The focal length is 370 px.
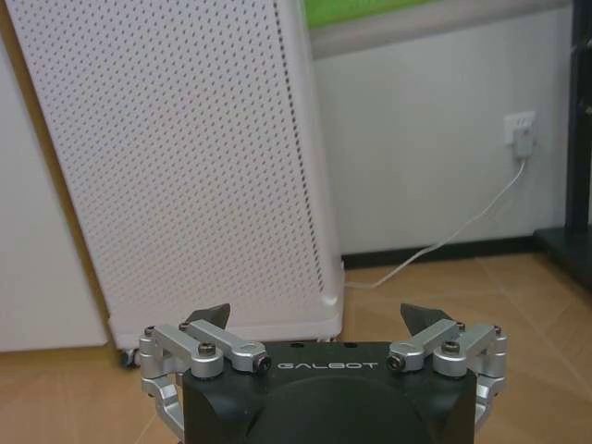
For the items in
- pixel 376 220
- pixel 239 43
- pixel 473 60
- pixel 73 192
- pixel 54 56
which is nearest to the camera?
pixel 239 43

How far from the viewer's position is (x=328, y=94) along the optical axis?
44.20 inches

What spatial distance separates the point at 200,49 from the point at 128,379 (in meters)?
0.76

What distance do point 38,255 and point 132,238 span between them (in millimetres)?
249

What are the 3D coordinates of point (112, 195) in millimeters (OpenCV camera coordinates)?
(-399, -68, 785)

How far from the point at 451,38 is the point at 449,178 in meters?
0.40

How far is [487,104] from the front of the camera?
1063mm

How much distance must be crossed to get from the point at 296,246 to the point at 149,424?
457 mm

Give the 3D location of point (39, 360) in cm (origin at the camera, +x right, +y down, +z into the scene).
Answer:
(-72.3, 37.5, 101.6)

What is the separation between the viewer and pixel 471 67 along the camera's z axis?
3.419 feet

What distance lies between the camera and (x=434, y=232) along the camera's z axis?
1198mm

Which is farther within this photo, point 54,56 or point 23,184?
point 23,184

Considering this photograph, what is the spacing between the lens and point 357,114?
3.697 feet

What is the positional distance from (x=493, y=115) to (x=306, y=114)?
27.12 inches

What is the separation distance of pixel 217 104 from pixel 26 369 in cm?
90.0

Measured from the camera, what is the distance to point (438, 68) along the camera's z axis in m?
1.05

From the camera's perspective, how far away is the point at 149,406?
76.0cm

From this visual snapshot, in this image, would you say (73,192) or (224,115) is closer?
(224,115)

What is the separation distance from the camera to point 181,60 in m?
0.68

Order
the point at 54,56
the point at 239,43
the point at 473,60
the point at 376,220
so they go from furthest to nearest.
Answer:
the point at 376,220 > the point at 473,60 > the point at 54,56 > the point at 239,43

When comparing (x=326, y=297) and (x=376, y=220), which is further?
(x=376, y=220)

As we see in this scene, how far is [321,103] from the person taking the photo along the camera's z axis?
112.8 centimetres

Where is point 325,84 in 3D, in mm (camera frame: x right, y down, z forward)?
(86, -436, 1115)
